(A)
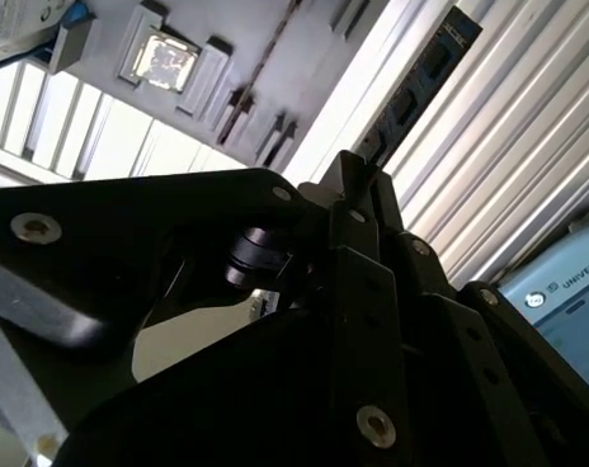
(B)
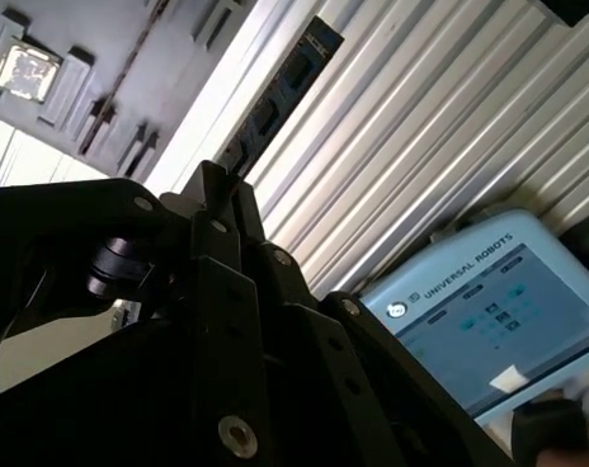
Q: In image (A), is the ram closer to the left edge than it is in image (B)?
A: no
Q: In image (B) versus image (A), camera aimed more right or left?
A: right
